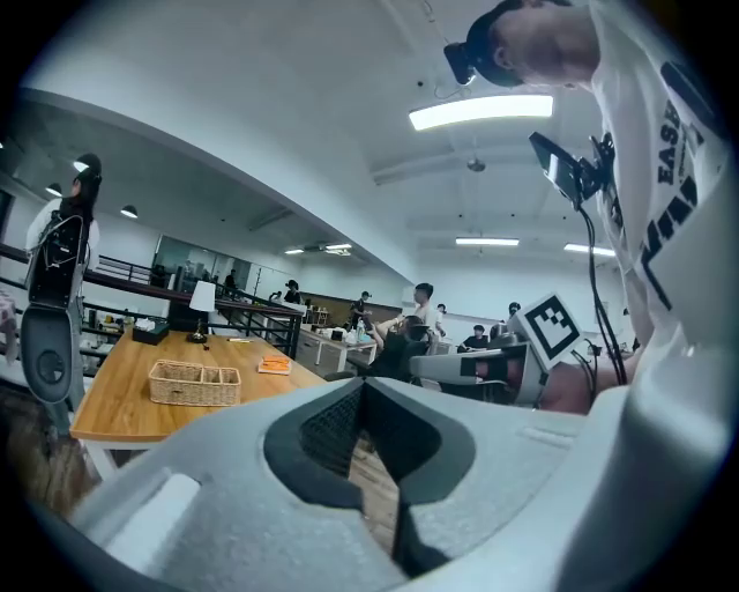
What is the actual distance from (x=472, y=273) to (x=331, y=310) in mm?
4747

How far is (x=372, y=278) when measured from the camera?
5.672 metres

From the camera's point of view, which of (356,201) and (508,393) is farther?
(356,201)

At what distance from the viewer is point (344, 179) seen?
2.346 m

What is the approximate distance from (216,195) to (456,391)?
621.7 cm

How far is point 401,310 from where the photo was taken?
17.137ft

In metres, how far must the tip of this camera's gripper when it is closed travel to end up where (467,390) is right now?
0.131

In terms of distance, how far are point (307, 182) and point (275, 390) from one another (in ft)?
7.051

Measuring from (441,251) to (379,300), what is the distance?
7.895ft

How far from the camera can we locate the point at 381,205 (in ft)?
10.581

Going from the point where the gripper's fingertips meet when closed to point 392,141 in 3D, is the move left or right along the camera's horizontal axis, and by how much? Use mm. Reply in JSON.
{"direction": "right", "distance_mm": 396}

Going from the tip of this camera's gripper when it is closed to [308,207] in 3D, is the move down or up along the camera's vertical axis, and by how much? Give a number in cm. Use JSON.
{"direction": "up", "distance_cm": 106.6}

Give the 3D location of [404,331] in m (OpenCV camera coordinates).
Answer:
(0.334, 0.324, 1.439)

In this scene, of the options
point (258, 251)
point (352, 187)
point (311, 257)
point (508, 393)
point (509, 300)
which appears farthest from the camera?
point (311, 257)

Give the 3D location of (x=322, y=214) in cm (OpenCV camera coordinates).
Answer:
(-54.1, -100.1, 207.1)

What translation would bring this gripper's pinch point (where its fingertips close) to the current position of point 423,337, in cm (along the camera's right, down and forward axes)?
(50.7, 33.8, 137.4)

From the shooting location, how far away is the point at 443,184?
2666mm

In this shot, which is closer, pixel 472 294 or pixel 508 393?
pixel 508 393

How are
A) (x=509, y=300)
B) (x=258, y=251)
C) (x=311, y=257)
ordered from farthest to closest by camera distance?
(x=311, y=257), (x=258, y=251), (x=509, y=300)

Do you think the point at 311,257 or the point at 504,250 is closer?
the point at 504,250

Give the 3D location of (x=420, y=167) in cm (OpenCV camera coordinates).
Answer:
(88.9, -202.2, 236.5)

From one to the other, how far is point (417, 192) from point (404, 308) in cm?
317.1

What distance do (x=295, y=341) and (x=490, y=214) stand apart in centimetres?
421.0

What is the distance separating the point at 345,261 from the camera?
6111mm

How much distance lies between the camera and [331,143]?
2.020m

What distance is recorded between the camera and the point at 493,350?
0.149m

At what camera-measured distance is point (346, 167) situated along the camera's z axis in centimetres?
233.8
